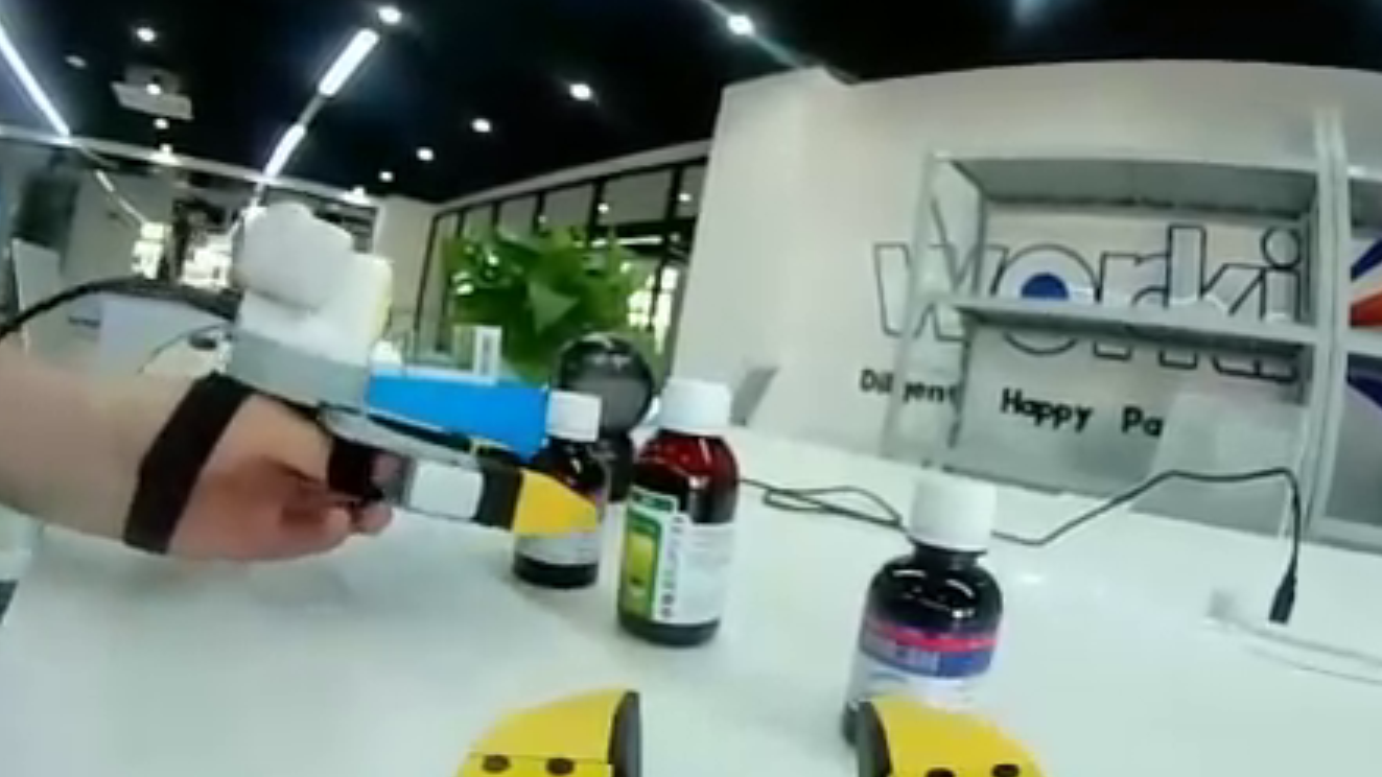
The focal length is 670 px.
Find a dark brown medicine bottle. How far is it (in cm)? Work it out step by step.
Pixel: (672, 549)
Endpoints: (666, 644), (694, 379)
Size in pixels = sqrt((694 - 666)^2 + (644 - 379)^2) = 266 px
Actual size: about 11.6 cm
Depth = focal length * actual size / size in pixels = 670 * 11.6 / 266 = 29.2 cm
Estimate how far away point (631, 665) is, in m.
0.25
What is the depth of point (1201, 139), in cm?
218.4
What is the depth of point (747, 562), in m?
0.43
